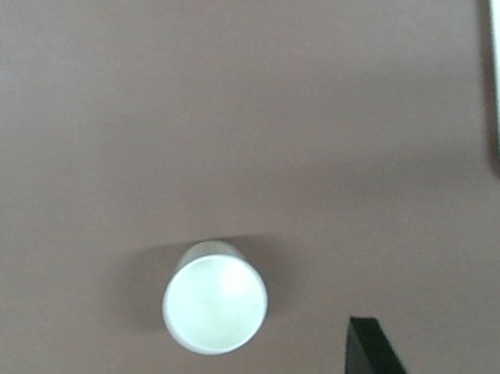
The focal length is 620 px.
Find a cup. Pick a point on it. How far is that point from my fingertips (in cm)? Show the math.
Where the fingertips would meet: pixel (164, 350), depth ≈ 16.4 cm
Cup: pixel (216, 297), depth ≈ 47.5 cm
Ahead = object depth − fingertip depth = 47.5 − 16.4 = 31.1 cm
Right of the fingertips ≈ 2.1 cm
Down from the fingertips ≈ 7.7 cm
Total distance = √(ahead² + right² + down²) = √(31.1² + 2.1² + 7.7²) = 32.1 cm
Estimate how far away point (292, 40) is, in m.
0.542
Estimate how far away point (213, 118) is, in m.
0.545
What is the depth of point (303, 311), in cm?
56.1
